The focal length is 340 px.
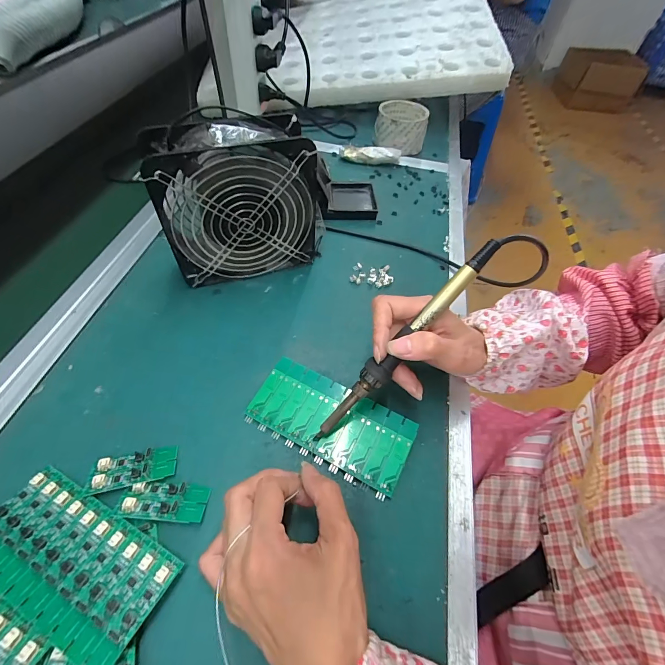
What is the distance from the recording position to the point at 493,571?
13.95 inches

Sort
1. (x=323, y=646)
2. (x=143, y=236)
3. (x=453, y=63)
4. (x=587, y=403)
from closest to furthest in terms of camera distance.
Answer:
1. (x=323, y=646)
2. (x=587, y=403)
3. (x=143, y=236)
4. (x=453, y=63)

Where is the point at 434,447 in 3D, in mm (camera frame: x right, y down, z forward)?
(88, 99, 296)

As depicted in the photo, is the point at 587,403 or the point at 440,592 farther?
the point at 587,403

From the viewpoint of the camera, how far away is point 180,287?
1.263 ft

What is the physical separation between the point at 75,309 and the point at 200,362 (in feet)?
0.498

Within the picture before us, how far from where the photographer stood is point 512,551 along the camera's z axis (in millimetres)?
343

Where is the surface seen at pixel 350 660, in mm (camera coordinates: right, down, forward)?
(9, 165, 174)

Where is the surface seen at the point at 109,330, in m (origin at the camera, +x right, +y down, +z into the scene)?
(-0.226, -0.003, 0.345)

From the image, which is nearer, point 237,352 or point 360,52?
point 237,352

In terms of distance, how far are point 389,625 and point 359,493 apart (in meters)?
0.080

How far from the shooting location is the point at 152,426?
29.2 cm

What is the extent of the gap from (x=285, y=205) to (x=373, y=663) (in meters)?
0.344

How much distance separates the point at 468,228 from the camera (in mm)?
1838

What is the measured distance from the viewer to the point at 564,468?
297 mm

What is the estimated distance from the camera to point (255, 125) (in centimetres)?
31.3

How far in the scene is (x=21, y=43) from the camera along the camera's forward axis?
0.664m

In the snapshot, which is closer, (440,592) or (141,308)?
(440,592)

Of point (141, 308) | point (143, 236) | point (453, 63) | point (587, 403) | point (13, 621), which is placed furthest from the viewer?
point (453, 63)

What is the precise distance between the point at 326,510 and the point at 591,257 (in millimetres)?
2215

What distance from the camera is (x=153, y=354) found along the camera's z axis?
0.335 m

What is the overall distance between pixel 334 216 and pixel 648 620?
44.8 centimetres

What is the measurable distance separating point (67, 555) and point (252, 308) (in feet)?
0.791
